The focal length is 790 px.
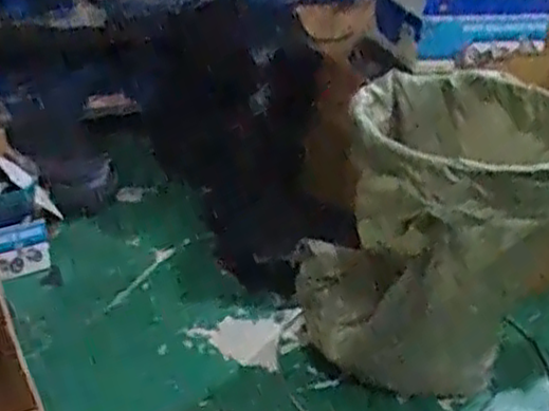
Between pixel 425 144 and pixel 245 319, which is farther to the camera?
pixel 245 319

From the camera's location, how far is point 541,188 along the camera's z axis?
5.191ft

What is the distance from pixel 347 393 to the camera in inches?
80.11

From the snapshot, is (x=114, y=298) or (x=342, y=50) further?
(x=342, y=50)

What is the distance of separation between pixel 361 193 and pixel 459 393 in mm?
648

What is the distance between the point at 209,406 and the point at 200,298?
1.655ft

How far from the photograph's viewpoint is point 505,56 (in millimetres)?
2613

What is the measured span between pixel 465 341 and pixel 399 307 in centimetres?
27.7

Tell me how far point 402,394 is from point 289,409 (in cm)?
32.3

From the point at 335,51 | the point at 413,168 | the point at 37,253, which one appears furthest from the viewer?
the point at 335,51

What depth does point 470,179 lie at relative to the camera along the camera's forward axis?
4.933ft

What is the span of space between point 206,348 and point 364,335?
0.43 meters

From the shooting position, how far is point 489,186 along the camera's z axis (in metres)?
1.53

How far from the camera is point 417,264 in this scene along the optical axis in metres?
1.80

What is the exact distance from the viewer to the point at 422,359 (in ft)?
6.71

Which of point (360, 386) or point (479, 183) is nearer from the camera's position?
point (479, 183)

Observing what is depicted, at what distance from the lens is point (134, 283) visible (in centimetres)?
235.8

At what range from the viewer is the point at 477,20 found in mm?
2493

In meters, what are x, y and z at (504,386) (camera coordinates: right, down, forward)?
(0.616, 0.485, 2.095)

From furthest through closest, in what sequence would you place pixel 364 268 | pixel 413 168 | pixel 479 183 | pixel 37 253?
pixel 37 253 > pixel 364 268 > pixel 413 168 > pixel 479 183

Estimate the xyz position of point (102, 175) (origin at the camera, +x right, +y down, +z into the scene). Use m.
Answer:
(-0.561, -0.096, 2.558)

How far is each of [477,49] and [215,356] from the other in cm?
132.0

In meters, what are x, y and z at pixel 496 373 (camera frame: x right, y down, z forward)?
(0.597, 0.452, 2.102)
